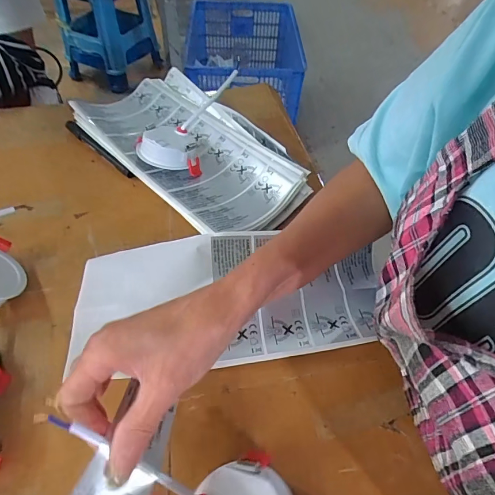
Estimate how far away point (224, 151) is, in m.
0.46
